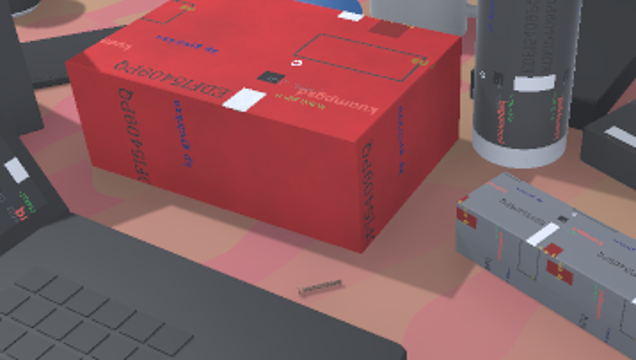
* **the point at [279, 206] depth value:** 0.54 m.
* **nearest to cam (the point at [109, 344]|the point at [478, 93]):** The point at [109, 344].
* **greater camera distance (the point at [503, 341], the point at [199, 169]):** The point at [199, 169].
